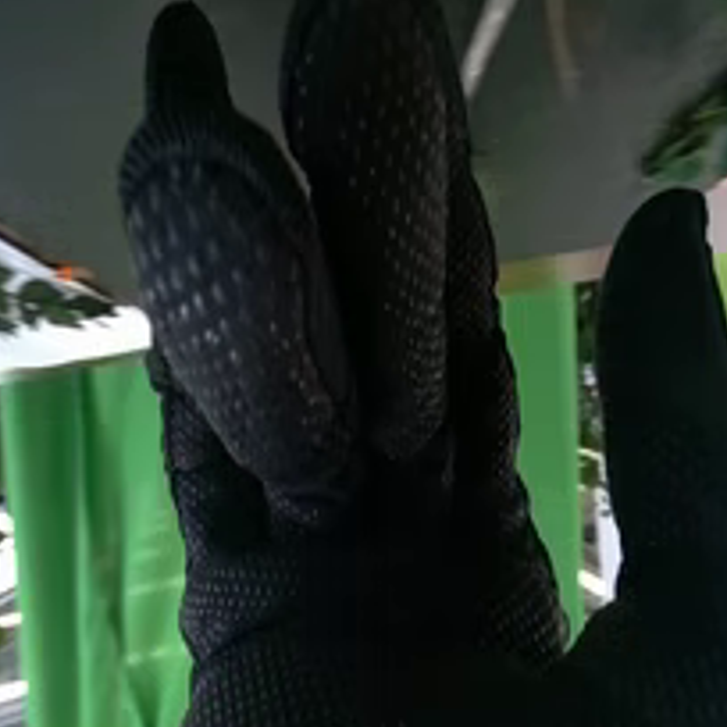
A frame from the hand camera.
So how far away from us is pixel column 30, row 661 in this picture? 1.26m from the camera.
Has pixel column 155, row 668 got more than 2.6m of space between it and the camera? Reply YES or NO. NO
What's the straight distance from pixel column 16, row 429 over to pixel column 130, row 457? About 0.32m.
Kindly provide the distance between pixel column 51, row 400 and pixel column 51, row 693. approx 0.53m
